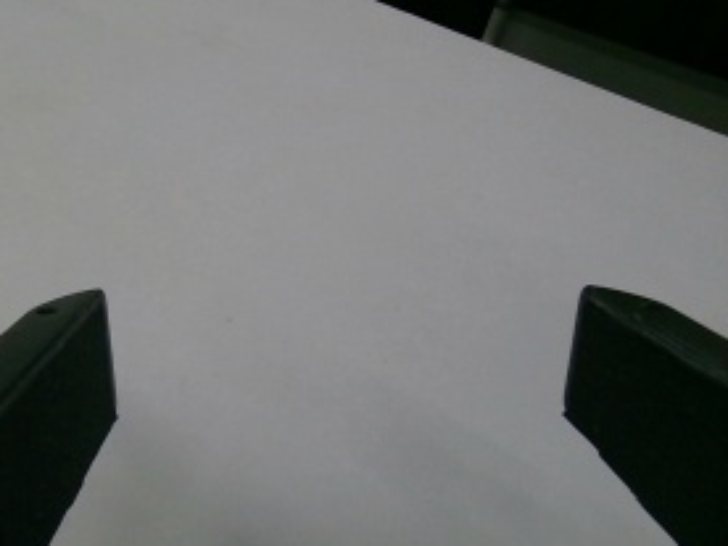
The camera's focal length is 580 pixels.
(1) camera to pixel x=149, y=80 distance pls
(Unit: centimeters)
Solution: 28.1 cm
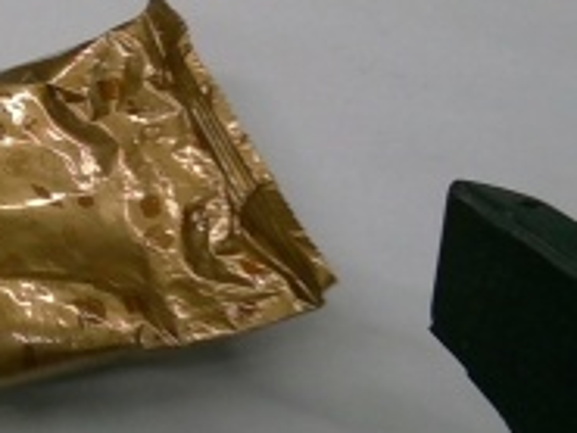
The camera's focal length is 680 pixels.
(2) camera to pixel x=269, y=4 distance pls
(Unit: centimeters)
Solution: 23.4 cm
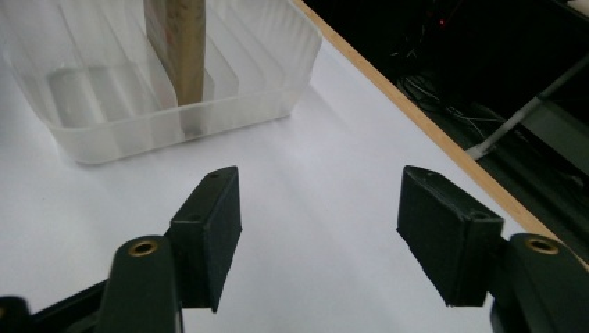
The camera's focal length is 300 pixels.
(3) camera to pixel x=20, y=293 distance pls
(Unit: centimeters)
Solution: 18.0 cm
